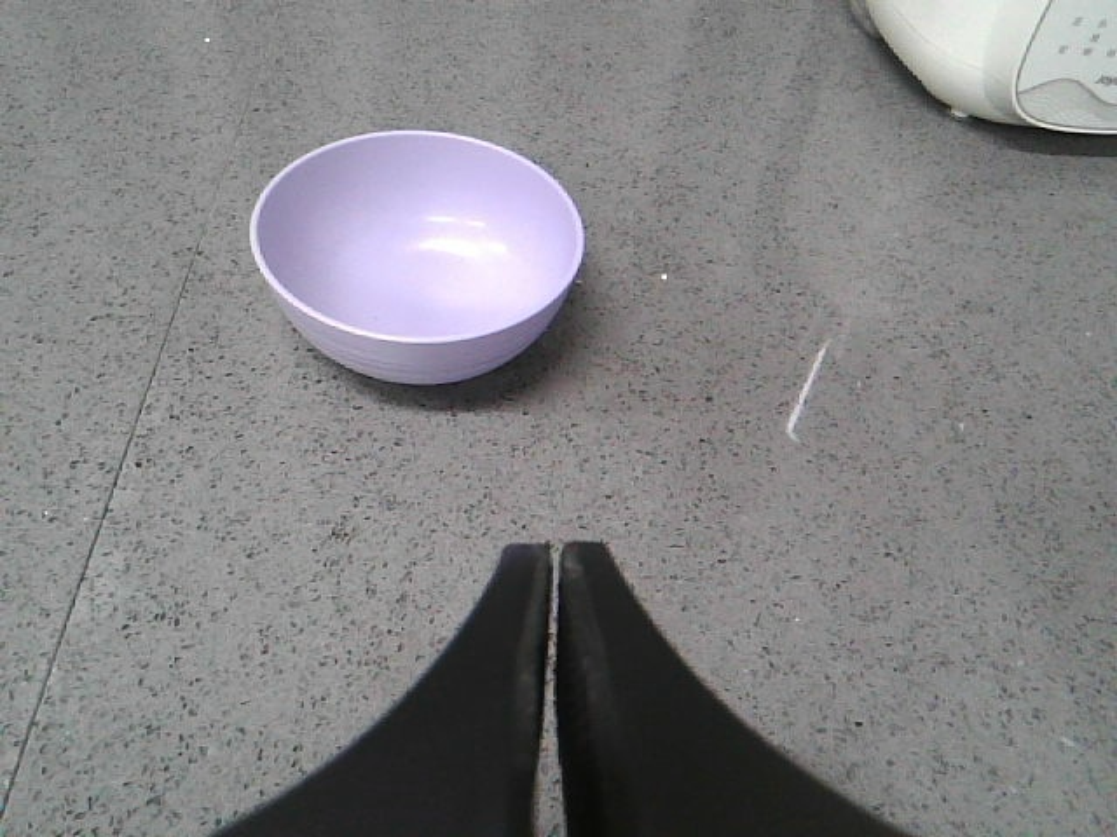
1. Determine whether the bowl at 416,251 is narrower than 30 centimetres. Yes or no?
Yes
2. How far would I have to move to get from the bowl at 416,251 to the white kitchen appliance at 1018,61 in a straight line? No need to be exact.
Roughly 37 centimetres
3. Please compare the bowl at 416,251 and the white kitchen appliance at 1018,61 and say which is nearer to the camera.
The bowl
